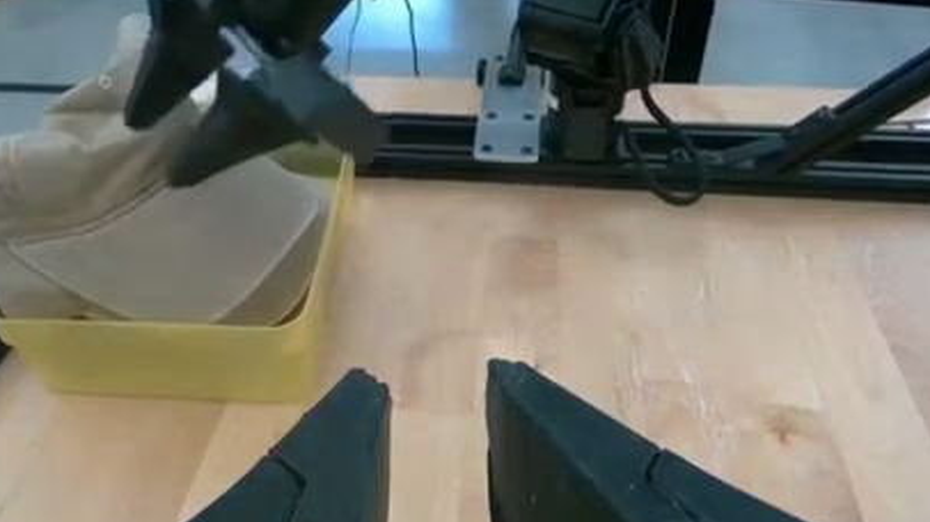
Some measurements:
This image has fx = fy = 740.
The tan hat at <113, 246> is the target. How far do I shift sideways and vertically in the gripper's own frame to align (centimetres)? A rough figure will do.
15 cm left, then 9 cm down
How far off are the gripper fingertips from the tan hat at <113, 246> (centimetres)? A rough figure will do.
35 cm
